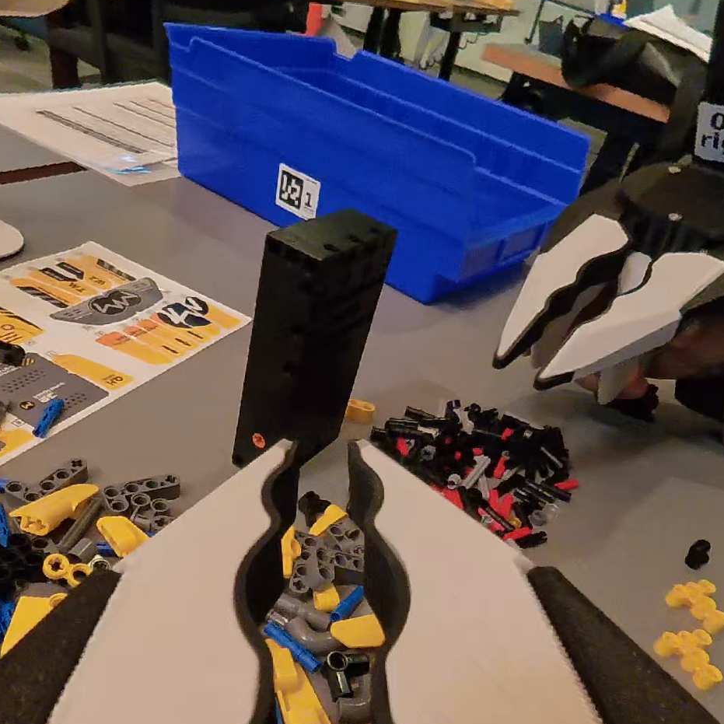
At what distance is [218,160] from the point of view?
0.555 m

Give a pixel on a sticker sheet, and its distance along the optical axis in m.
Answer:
[19, 347], 0.302 m

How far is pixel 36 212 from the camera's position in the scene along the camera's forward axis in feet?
1.492

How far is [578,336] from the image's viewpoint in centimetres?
26.8

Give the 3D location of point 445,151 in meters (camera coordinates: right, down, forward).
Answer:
(0.049, -0.117, 0.430)

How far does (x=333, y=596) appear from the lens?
0.217 meters

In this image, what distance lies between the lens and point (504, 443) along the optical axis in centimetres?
33.7

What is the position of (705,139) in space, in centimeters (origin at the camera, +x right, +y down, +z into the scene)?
(16.1, -9.5, 34.0)

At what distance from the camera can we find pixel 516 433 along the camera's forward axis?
35.3 centimetres

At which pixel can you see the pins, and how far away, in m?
[480, 460], 0.319 m

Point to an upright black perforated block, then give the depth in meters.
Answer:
[314,330], 0.241 meters

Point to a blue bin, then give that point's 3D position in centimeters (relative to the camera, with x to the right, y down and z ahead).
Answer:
(375,153), at (0.7, -12.5, 46.2)

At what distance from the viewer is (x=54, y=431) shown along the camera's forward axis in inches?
10.52

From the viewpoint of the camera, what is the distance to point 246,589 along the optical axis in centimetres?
8.6
